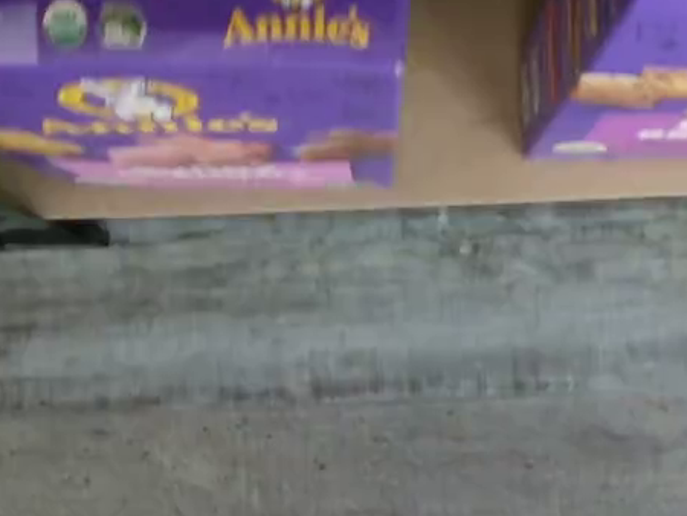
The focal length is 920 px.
Input: Distance from camera to the point at (205, 403) minus distance to the point at (116, 2): what is it?
[a] 26cm
[b] 118cm
[c] 72cm
[d] 44cm
Output: a
Input: Distance from camera to the point at (232, 232) minus distance to the point at (599, 14): what is it?
[a] 3cm
[b] 23cm
[c] 12cm
[d] 6cm
Output: b
Input: Distance from camera to the point at (159, 338) minus distance to the point at (63, 206): what is it?
[a] 10cm
[b] 14cm
[c] 7cm
[d] 20cm
Output: c
Input: Depth of the point at (396, 353) from the viewer?
[a] 22cm
[b] 46cm
[c] 5cm
[d] 11cm
Output: b
